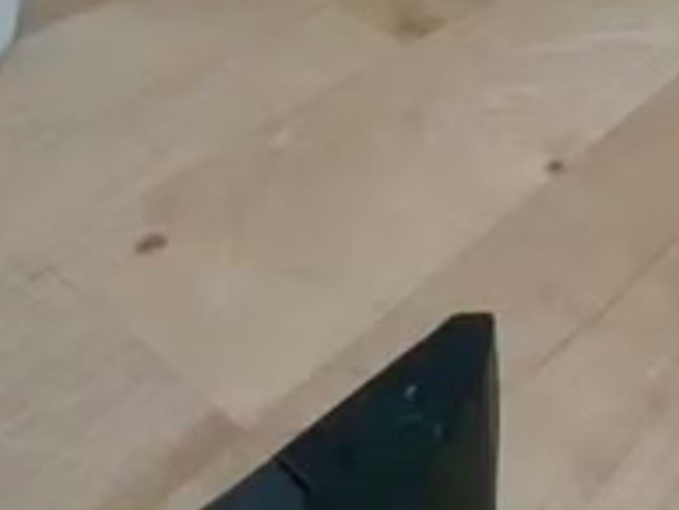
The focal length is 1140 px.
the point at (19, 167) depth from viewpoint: 21cm.
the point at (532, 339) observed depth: 20cm.
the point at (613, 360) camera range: 20cm.
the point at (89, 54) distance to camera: 23cm.
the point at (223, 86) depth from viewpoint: 23cm.
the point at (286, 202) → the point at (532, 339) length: 5cm.
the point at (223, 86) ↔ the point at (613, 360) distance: 9cm.
